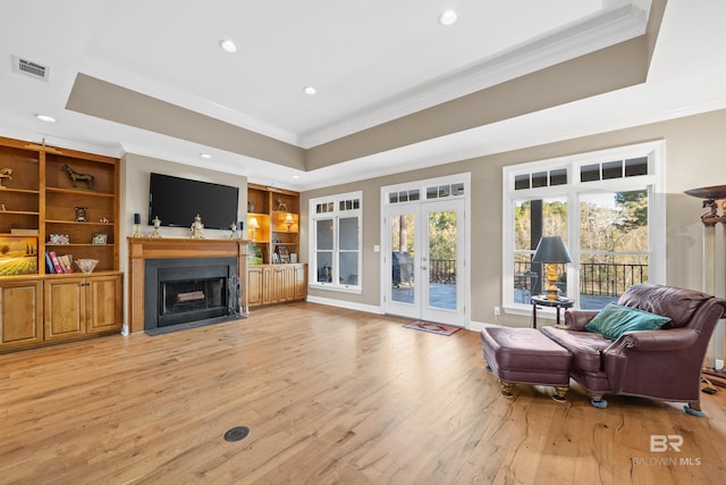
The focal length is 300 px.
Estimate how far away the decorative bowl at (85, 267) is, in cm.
439.1
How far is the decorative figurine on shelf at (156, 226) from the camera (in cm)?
481.2
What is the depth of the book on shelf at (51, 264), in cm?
418.8
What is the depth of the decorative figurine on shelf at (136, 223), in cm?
465.6
